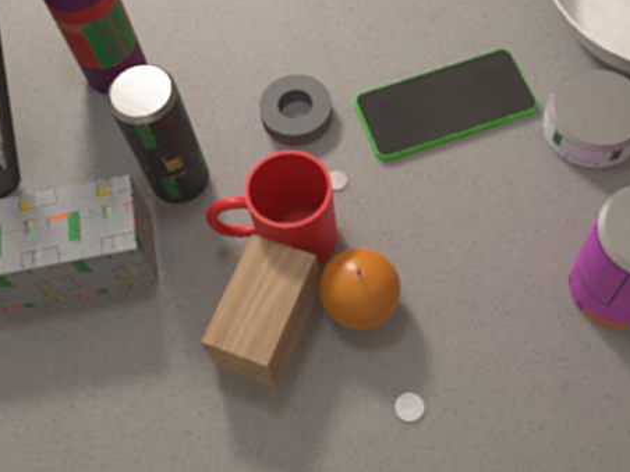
Looking at this photo, what's the depth of pixel (350, 269)? Report lengths in inches. Roughly is fine. Return JSON.
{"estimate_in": 25}

Under 33 inches from the camera, the coin at (409, 407)? Return JSON.
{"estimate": true}

I want to know how far pixel (43, 251) is from the coin at (409, 407). Report lengths in inches. Roughly is fine. Return JSON.
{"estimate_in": 12}

Guess how far pixel (232, 301) is from the lens. Report lengths in inches. Roughly is fine. Return JSON.
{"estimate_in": 24}

Estimate the distance from the camera to pixel (574, 88). Report lengths in inches. Roughly is fine. Return JSON.
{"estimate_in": 28}

Can you see whether pixel (322, 124) or pixel (233, 361) is farther from the camera? Return JSON.
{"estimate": "pixel (322, 124)"}

